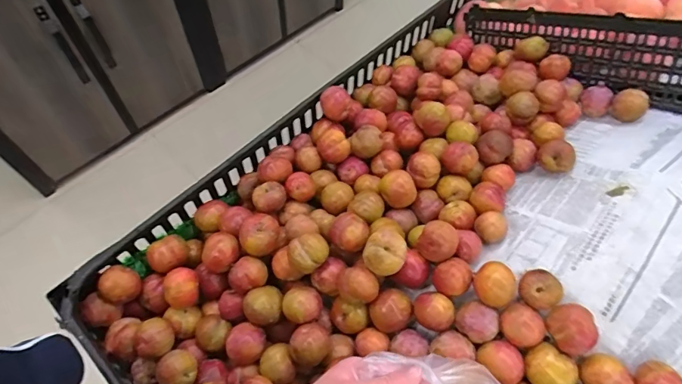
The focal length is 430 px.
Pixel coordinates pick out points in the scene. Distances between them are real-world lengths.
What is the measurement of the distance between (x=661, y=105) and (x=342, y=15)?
2.044 metres

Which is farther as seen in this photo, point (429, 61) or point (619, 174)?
point (429, 61)

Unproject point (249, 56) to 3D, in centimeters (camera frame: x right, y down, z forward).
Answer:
(-48.0, -71.5, 227.7)

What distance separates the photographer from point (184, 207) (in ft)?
1.844

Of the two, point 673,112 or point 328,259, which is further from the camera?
point 673,112

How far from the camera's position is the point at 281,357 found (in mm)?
472

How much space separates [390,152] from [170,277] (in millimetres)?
328

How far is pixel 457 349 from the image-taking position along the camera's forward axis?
44.8cm

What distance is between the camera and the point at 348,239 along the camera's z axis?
0.499 m

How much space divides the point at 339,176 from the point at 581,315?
0.334 meters

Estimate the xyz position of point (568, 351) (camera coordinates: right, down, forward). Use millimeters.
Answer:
(226, 158, 430)

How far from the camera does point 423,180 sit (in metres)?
0.562

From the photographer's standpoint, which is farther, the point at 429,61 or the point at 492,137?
the point at 429,61

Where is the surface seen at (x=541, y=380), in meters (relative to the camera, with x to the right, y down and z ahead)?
(0.198, 0.186, 0.426)

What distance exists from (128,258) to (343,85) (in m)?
0.399

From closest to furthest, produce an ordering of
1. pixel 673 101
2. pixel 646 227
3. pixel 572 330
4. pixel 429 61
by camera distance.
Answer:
pixel 572 330 < pixel 646 227 < pixel 673 101 < pixel 429 61

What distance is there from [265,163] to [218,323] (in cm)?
21.3

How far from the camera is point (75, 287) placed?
1.583 feet

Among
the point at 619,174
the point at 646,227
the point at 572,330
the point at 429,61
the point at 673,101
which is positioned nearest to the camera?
the point at 572,330

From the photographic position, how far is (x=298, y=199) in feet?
1.881

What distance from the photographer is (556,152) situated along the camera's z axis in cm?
56.4

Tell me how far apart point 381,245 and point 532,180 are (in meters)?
0.259

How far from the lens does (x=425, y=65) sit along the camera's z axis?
749 mm
